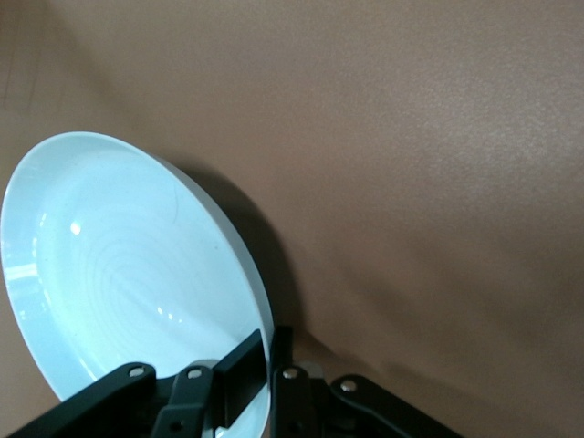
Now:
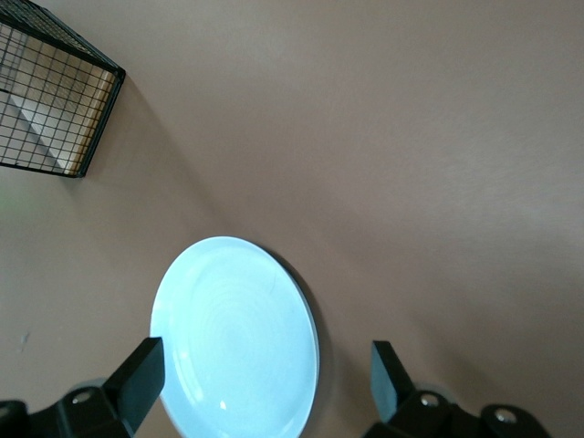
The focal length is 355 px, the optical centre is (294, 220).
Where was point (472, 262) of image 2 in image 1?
[544, 93]
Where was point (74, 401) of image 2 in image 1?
on the gripper
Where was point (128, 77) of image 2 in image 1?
out of view
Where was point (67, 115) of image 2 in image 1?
out of view
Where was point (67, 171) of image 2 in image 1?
out of view
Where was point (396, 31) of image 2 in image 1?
out of view
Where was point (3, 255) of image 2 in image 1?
out of view
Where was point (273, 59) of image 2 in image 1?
out of view
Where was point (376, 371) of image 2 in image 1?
on the gripper
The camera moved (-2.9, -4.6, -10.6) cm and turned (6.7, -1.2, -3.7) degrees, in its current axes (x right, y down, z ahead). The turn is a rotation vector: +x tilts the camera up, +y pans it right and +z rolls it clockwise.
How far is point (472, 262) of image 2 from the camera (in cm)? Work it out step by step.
Same point in image 1: (544, 93)
Lens distortion: small
Corrected for the turn = (544, 93) rotated by (-6.7, 1.2, 3.7) degrees = (553, 153)
Parallax in y = 153 - 262 = -109 px
Pixels from centre = 153 - 220 = -67 px
Depth = (focal length × move down - pixels from centre × move ahead) / parallax = (355 × (-4.6) - (-67) × (-10.6)) / (-109) = (-1633 - 710.2) / (-109) = -2343.2 / (-109) = 21.5 cm
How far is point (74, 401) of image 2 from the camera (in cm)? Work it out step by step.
Same point in image 1: it moves with the camera, so can't triangulate
Depth ≈ 10.2 cm
